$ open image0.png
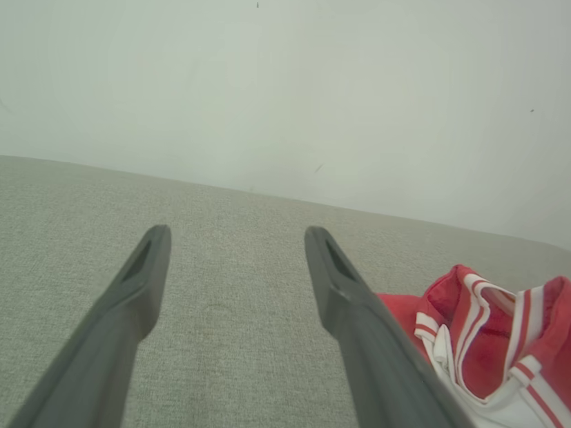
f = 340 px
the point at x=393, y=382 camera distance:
0.06m.
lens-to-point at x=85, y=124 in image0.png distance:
0.55m.
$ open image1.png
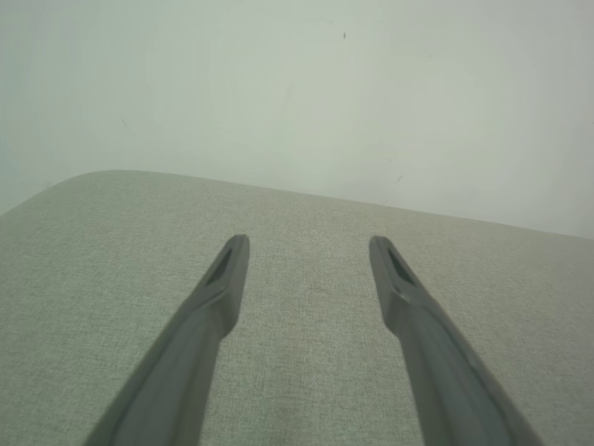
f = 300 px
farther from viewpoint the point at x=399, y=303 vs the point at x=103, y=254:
The point at x=103, y=254.
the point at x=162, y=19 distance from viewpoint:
0.54m.
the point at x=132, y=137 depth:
0.63m.
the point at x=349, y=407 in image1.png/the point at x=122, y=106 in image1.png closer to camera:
The point at x=349, y=407 in image1.png.
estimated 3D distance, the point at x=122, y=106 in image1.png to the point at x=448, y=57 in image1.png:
0.64m.
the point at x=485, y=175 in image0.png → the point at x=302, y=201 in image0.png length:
0.49m.
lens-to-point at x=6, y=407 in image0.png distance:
0.15m.
